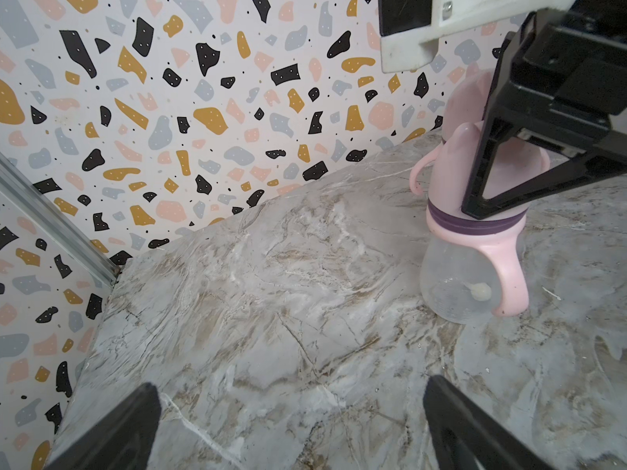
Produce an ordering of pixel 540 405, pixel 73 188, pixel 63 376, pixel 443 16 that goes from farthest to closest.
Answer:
pixel 73 188 > pixel 63 376 > pixel 540 405 > pixel 443 16

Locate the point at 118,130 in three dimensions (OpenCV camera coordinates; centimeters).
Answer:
(-35.4, -17.8, 44.8)

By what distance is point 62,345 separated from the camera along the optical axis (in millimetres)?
420

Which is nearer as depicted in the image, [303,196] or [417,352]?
[417,352]

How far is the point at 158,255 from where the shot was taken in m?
0.542

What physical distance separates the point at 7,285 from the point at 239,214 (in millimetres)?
402

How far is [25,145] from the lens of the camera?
16.17 inches

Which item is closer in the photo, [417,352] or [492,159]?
[492,159]

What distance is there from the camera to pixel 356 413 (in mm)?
260

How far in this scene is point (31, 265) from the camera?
418 millimetres

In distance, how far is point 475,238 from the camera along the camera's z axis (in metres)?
0.215

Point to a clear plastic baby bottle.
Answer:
(457, 284)

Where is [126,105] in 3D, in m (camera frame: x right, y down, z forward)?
(-0.327, -0.211, 0.435)

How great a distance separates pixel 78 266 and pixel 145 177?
23.5cm

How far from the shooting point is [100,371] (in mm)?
363

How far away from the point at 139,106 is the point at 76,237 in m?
0.296

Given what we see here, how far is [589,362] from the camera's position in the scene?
0.254 metres

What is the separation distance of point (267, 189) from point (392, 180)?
26.9 cm
